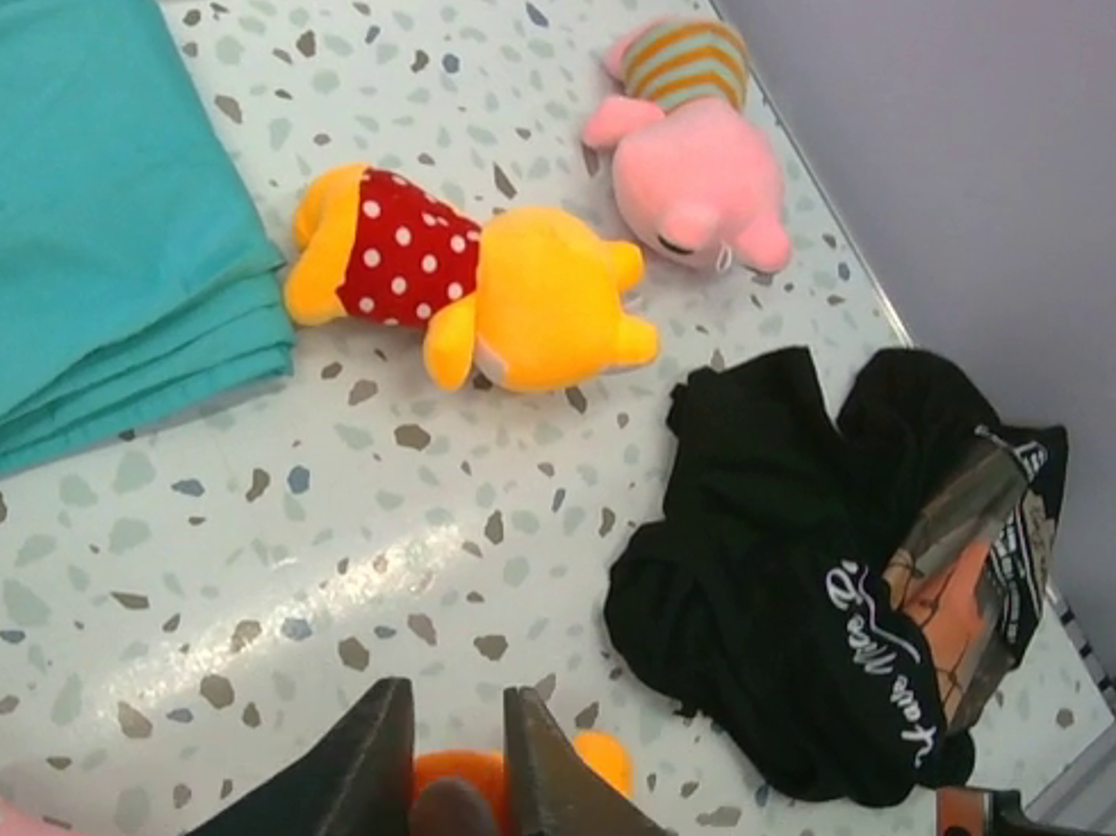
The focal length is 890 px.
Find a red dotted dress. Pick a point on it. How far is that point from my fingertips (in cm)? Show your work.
Where the fingertips would meet: at (457, 698), depth ≈ 14.8 cm
Red dotted dress: at (413, 258), depth ≈ 46.0 cm
Forward = object depth - fingertip depth = 46.0 - 14.8 = 31.2 cm
Right of the fingertips ≈ -4.0 cm
Down from the fingertips ≈ -17.6 cm
Straight-line distance = √(forward² + right² + down²) = √(31.2² + (-4.0)² + (-17.6)²) = 36.0 cm
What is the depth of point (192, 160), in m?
0.458
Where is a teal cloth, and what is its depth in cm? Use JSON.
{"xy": [23, 260], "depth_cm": 40.9}
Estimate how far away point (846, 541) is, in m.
0.562
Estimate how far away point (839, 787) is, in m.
0.530
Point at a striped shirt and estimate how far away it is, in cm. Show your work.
Location: (677, 60)
Opposite edges: (622, 66), (745, 66)
Apparent size = 745 - 622 = 123 px
True size ≈ 8.3 cm
Distance from the camera = focal length × true size / apparent size = 890 × 8.3 / 123 = 60.1 cm
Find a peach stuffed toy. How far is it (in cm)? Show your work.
Location: (698, 169)
Opposite edges: (613, 175), (762, 133)
Apparent size = √((762 - 613)² + (175 - 133)²) = 155 px
True size ≈ 10.2 cm
Distance from the camera = focal length × true size / apparent size = 890 × 10.2 / 155 = 58.6 cm
